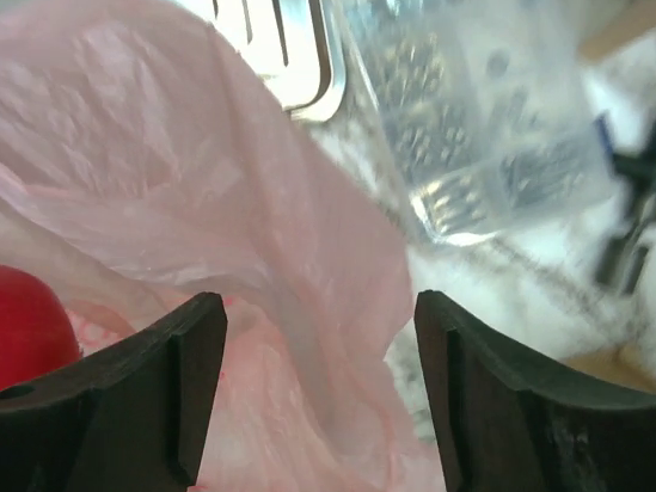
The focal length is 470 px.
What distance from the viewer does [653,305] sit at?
347 mm

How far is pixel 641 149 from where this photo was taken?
0.33m

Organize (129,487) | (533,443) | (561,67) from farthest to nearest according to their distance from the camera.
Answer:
(561,67)
(129,487)
(533,443)

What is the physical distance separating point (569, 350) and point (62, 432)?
0.37 meters

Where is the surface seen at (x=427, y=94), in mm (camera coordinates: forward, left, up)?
(334, -72, 109)

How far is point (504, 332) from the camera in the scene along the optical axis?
1.176 feet

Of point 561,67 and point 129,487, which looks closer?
point 129,487

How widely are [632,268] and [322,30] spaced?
27.9cm

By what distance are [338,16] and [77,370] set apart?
31.5 cm

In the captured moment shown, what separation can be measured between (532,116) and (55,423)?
34.5 centimetres

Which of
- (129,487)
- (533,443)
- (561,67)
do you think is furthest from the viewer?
(561,67)

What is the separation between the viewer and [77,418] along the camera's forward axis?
67 millimetres

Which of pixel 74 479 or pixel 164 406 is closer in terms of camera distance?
pixel 74 479

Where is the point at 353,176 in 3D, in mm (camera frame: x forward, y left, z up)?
(352, -19, 52)

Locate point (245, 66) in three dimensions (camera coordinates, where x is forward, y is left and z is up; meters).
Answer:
(0.342, 0.060, 0.131)

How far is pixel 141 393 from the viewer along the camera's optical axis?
88mm

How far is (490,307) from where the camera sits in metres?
0.36

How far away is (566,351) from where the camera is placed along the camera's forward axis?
0.36 metres

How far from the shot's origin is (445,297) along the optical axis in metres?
0.13

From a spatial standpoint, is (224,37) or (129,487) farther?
(224,37)

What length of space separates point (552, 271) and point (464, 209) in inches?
3.33

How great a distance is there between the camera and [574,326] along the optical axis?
1.160ft

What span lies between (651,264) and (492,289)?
0.12 m
